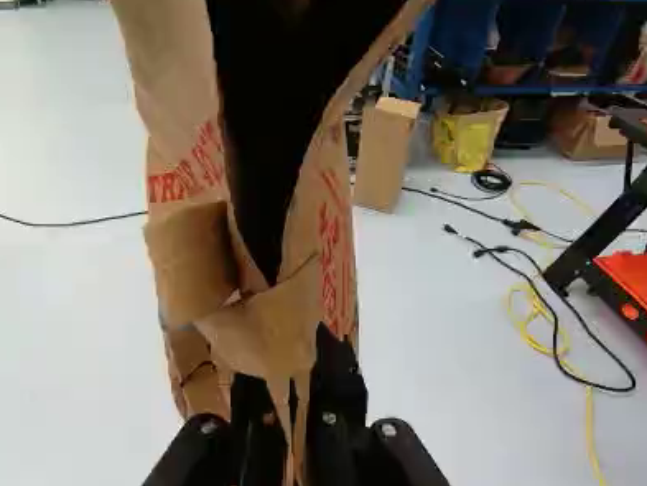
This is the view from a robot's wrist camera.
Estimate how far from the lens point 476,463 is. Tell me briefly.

In camera coordinates, point 476,463 has a depth of 97 centimetres.

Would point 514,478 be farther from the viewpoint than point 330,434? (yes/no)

Yes.

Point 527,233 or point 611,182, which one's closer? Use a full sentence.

Of the two, point 611,182 and point 527,233, the one nearest the camera is point 527,233.

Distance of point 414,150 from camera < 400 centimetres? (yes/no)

Yes.

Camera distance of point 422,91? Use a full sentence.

As far as I can tell, point 422,91 is 192 centimetres from the camera.

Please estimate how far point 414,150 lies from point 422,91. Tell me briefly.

Between point 414,150 and point 422,91, the distance is 44 centimetres.

